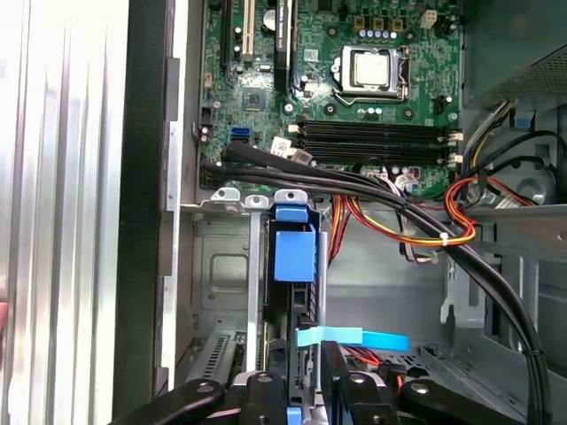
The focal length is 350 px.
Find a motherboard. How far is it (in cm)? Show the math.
Pixel: (341, 84)
Edges: (201, 88), (459, 99)
Span in pixels = √((459 - 201)² + (99 - 88)²) = 258 px
Actual span ≈ 24.6 cm
Distance = focal length × actual span / span in pixels = 350 × 24.6 / 258 = 33.4 cm
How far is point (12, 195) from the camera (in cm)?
33.1
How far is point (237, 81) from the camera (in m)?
0.33
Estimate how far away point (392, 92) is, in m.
0.33
